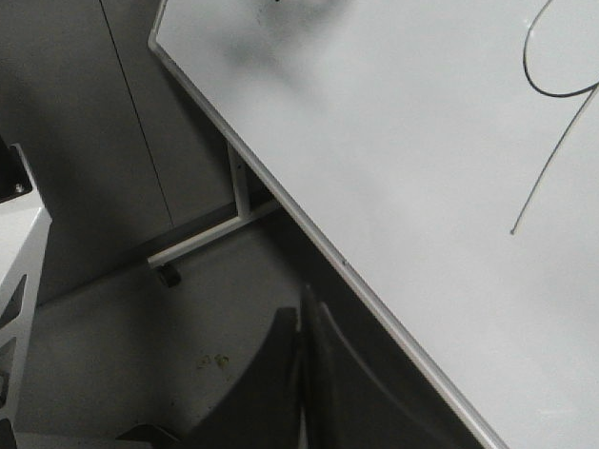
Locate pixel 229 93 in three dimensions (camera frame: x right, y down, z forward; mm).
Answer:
(-100, -186, 661)

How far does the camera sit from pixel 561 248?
1.182ft

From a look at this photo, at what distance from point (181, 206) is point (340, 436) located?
122.6 centimetres

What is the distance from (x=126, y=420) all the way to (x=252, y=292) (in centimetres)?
43.3

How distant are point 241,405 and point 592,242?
35.0cm

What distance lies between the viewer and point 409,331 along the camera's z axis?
0.46m

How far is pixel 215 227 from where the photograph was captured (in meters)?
1.36

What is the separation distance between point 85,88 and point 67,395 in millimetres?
727

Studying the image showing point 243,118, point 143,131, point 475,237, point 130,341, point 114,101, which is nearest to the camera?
point 475,237

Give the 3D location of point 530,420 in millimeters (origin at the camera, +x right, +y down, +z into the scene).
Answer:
(184, 156, 382)

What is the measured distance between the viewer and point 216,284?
1331 millimetres

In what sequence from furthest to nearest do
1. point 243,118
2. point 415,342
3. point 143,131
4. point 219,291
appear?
1. point 219,291
2. point 143,131
3. point 243,118
4. point 415,342

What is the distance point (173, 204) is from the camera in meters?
1.23

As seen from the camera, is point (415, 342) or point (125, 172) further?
point (125, 172)

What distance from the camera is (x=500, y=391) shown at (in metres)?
0.40

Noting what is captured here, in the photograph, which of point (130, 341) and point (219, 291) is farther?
point (219, 291)

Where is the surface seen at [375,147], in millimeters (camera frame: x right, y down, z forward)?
(79, -79, 483)

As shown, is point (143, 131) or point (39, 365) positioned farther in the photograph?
point (39, 365)

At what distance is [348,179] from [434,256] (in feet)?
0.43

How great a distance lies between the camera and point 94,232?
1161mm

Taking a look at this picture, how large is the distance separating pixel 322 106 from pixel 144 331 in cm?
92.8

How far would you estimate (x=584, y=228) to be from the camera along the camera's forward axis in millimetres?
348

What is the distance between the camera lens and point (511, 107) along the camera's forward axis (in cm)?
38.4
